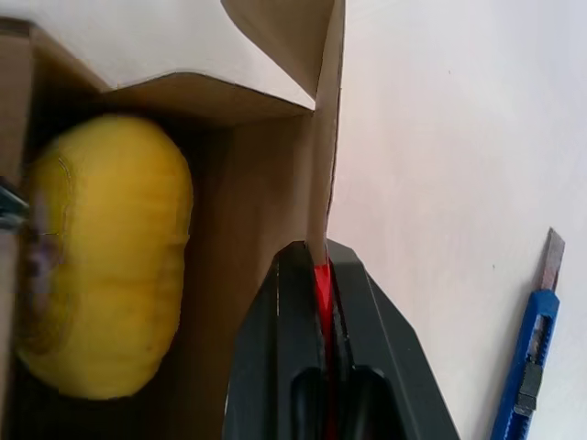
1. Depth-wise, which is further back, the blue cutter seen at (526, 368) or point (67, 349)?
blue cutter seen at (526, 368)
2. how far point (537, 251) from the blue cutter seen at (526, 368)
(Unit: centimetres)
5.7
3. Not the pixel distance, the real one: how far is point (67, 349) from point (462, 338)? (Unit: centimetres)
16.6
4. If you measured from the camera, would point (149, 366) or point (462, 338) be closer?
point (149, 366)
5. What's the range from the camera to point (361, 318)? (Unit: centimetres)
6.2
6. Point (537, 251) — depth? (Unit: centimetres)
17.9
